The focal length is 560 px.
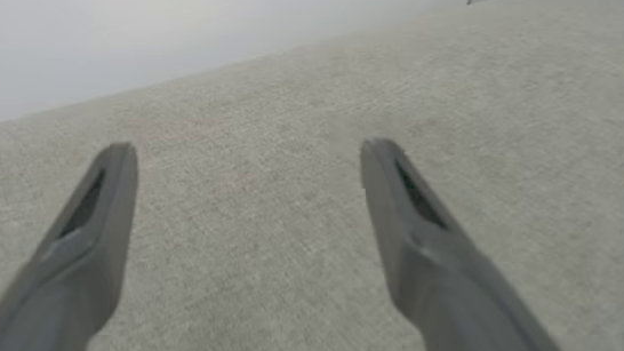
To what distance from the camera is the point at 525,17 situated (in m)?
0.416

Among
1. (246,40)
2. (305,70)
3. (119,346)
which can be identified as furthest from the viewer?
(246,40)

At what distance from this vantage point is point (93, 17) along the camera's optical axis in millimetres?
390

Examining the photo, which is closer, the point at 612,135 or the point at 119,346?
the point at 119,346

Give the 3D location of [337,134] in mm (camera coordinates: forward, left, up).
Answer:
(272, -12, 20)

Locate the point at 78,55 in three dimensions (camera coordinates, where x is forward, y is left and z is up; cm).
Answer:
(40.0, 17.5, 8.9)

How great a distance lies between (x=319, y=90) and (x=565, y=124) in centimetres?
12.3

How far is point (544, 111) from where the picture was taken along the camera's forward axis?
11.82 inches

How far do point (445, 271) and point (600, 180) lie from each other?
0.676 feet

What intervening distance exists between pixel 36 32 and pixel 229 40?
0.170m

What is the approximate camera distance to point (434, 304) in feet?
0.269

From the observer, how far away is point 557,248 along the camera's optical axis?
0.223 meters

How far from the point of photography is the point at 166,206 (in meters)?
0.224

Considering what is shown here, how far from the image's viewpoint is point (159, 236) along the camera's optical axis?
21.2cm

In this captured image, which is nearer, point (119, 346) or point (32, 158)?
point (119, 346)

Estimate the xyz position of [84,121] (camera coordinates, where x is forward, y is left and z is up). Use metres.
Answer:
(0.272, 0.113, 0.026)

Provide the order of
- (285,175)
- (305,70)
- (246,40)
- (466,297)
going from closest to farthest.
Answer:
(466,297)
(285,175)
(305,70)
(246,40)

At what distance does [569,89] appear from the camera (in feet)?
1.057

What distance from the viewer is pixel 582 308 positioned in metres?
0.204

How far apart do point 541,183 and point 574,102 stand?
8.4cm

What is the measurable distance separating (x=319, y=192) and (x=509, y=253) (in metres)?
0.073

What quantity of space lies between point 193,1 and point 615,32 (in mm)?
312

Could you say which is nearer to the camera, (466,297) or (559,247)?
(466,297)
